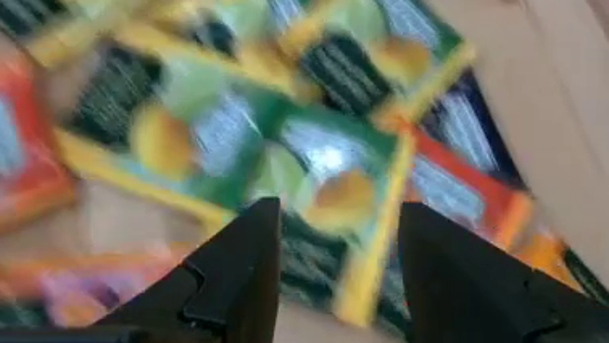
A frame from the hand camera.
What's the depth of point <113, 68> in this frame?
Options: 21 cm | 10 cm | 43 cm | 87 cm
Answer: 21 cm
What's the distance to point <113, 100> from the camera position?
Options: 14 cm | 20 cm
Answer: 20 cm
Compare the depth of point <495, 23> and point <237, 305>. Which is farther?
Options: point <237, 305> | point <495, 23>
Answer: point <495, 23>
